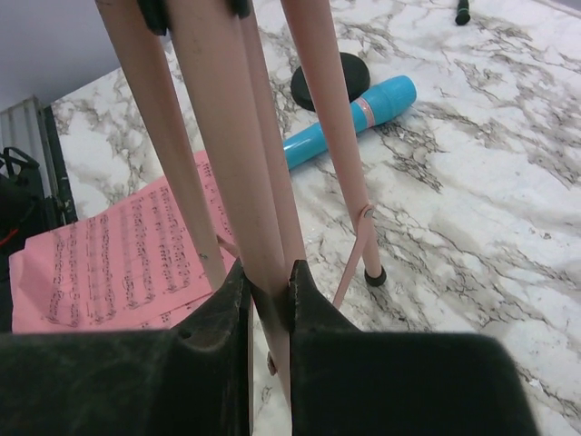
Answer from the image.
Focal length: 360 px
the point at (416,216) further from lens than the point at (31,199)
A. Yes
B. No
B. No
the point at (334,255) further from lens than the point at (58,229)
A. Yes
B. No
B. No
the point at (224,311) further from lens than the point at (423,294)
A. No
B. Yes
A. No
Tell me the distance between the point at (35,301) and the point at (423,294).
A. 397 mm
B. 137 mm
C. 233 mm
A. 397 mm
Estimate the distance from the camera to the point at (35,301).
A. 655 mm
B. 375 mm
B. 375 mm
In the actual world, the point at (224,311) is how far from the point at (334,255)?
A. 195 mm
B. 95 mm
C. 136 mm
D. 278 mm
D. 278 mm
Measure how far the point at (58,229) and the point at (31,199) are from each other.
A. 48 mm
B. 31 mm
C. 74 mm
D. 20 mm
C. 74 mm
